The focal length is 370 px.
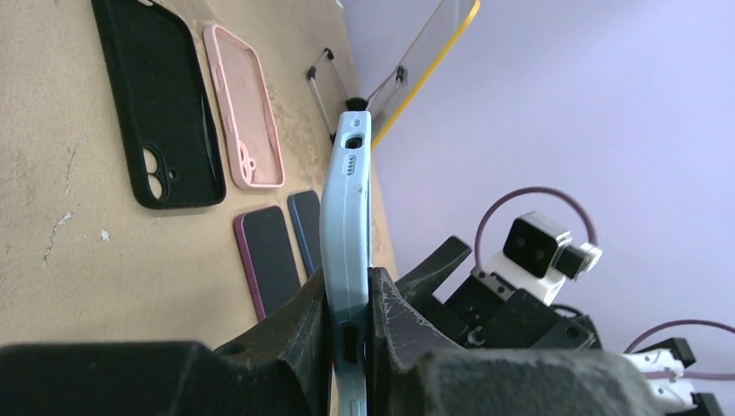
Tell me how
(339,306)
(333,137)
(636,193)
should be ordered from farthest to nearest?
(636,193)
(333,137)
(339,306)

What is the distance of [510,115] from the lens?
29.88 inches

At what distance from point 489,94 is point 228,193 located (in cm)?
62.5

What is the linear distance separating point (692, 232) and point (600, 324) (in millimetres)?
234

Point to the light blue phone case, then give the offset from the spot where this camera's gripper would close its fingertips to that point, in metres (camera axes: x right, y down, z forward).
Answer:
[345,199], offset (0.001, -0.028, -0.051)

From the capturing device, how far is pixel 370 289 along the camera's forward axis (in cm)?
11.2

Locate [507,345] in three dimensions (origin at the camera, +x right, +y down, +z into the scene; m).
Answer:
(0.098, 0.098, 0.271)

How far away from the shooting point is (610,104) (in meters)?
0.71

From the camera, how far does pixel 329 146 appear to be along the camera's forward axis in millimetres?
570

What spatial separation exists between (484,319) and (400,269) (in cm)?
52.7

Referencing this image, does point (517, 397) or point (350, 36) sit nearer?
point (517, 397)

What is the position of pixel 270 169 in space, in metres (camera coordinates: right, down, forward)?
(-0.105, -0.043, 0.381)

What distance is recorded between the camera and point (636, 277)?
27.38 inches

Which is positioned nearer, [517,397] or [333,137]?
[517,397]

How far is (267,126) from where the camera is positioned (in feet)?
1.28

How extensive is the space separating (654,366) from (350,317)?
0.49 meters

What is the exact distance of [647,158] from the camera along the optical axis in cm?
68.9

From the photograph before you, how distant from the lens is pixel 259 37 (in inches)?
16.96
